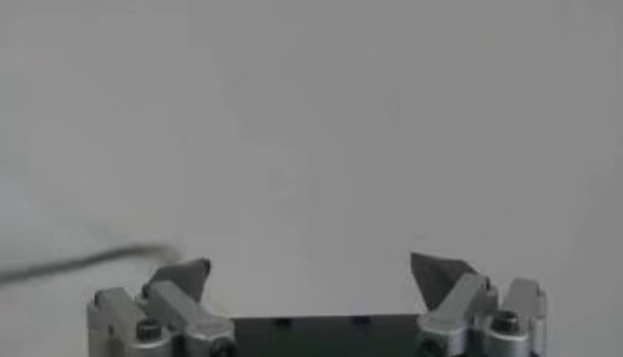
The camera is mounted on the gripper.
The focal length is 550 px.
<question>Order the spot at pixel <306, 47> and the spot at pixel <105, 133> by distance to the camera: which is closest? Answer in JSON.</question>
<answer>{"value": "spot at pixel <306, 47>"}</answer>
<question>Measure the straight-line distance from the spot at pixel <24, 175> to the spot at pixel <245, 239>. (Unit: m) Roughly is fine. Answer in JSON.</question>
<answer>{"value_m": 0.25}</answer>
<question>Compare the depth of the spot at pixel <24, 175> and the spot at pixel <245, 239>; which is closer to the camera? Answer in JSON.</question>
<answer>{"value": "spot at pixel <245, 239>"}</answer>
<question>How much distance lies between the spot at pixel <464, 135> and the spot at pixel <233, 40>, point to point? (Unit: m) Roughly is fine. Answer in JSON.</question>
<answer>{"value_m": 0.19}</answer>
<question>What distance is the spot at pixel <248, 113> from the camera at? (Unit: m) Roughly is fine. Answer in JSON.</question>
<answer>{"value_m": 0.43}</answer>
